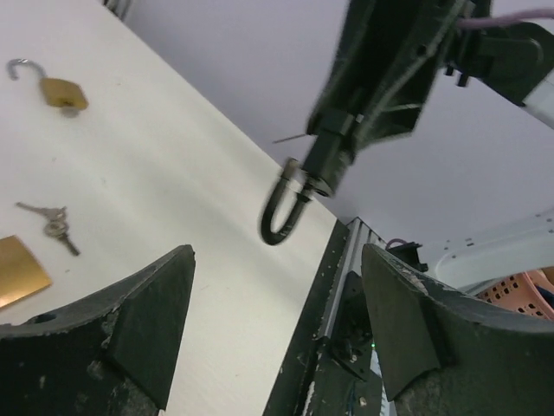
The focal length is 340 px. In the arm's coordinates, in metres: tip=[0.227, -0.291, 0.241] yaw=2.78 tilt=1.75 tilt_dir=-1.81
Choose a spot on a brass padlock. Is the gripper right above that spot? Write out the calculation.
Brass padlock: at (64, 94)
Where the gripper would land: below the picture
Offset right in the picture ≈ -0.205 m
Offset up in the picture ≈ 0.337 m
Picture right, in the arm's axes = (cos(yaw), sin(yaw)) = (cos(2.78), sin(2.78)) = (-0.935, 0.354)
Picture up, in the arm's axes = (-sin(yaw), cos(yaw)) = (-0.354, -0.935)
Move = offset right · picture right + offset up · picture up = -0.205 · (-0.935, 0.354) + 0.337 · (-0.354, -0.935) = (0.072, -0.388) m
New position = tip + move = (0.227, -0.291) + (0.072, -0.388) = (0.299, -0.679) m
Distance to move = √(0.072² + (-0.388)²) = 0.395 m
Lined up (within 0.02 m)? 0.395 ≥ 0.02, so no
